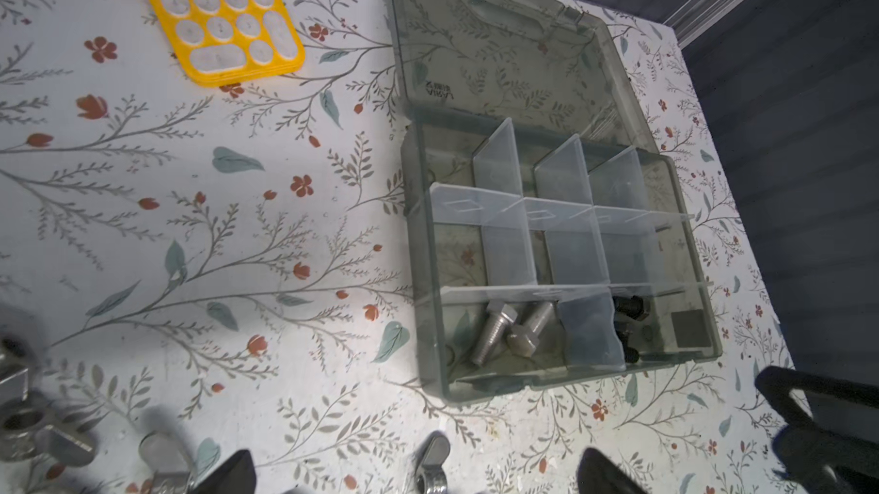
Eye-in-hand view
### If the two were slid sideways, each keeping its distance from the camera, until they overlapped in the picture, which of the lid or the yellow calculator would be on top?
The yellow calculator

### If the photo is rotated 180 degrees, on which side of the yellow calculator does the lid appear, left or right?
Left

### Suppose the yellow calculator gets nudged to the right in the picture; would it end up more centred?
Yes

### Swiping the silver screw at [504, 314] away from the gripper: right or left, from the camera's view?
Right

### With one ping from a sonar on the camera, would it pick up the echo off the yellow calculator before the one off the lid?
Yes

